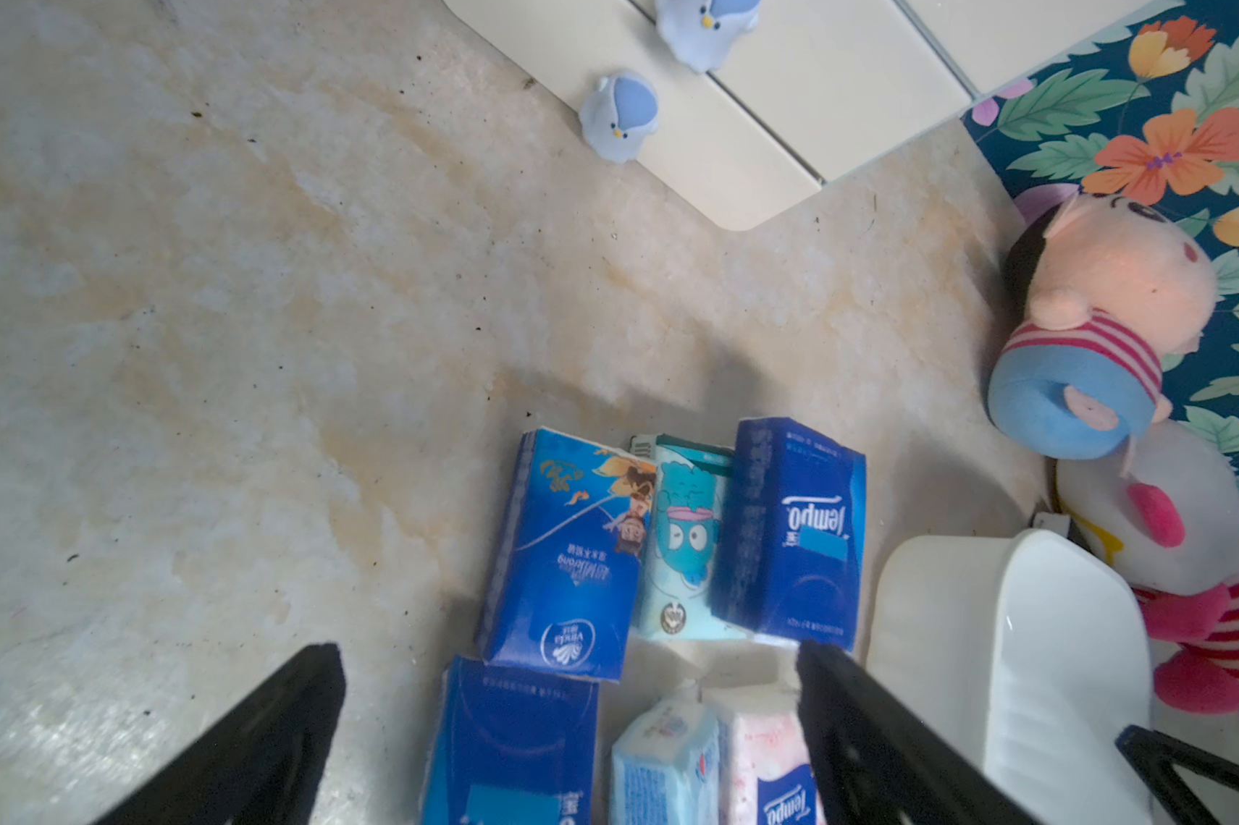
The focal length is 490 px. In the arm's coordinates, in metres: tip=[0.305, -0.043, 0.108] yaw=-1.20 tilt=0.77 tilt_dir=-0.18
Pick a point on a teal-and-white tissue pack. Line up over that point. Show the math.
Teal-and-white tissue pack: pixel (665, 754)
Going straight down, the gripper lands at: (462, 581)
Error right in the picture ~ 0.063 m
Error up in the picture ~ -0.053 m
Picture right, in the arm's axes = (cos(yaw), sin(yaw)) = (cos(-1.20), sin(-1.20)) = (0.362, -0.932)
Picture up, in the arm's axes = (-sin(yaw), cos(yaw)) = (0.932, 0.362)
Move = error right * picture right + error up * picture up = 0.063 * (0.362, -0.932) + (-0.053) * (0.932, 0.362) = (-0.027, -0.078) m
Target = tip + move = (0.305, -0.043) + (-0.027, -0.078) = (0.278, -0.121) m
Distance to move = sqrt((-0.027)**2 + (-0.078)**2) = 0.083 m
Lined up to begin with (within 0.02 m)? 0.083 >= 0.02, so no
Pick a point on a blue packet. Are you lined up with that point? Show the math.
Blue packet: pixel (786, 576)
Going straight down, the gripper lands at: (462, 581)
Error right in the picture ~ 0.098 m
Error up in the picture ~ 0.003 m
Picture right, in the arm's axes = (cos(yaw), sin(yaw)) = (cos(-1.20), sin(-1.20)) = (0.362, -0.932)
Picture up, in the arm's axes = (-sin(yaw), cos(yaw)) = (0.932, 0.362)
Move = error right * picture right + error up * picture up = 0.098 * (0.362, -0.932) + 0.003 * (0.932, 0.362) = (0.038, -0.090) m
Target = tip + move = (0.305, -0.043) + (0.038, -0.090) = (0.343, -0.133) m
Distance to move = sqrt(0.038**2 + (-0.090)**2) = 0.098 m
Lined up (within 0.02 m)? 0.098 >= 0.02, so no
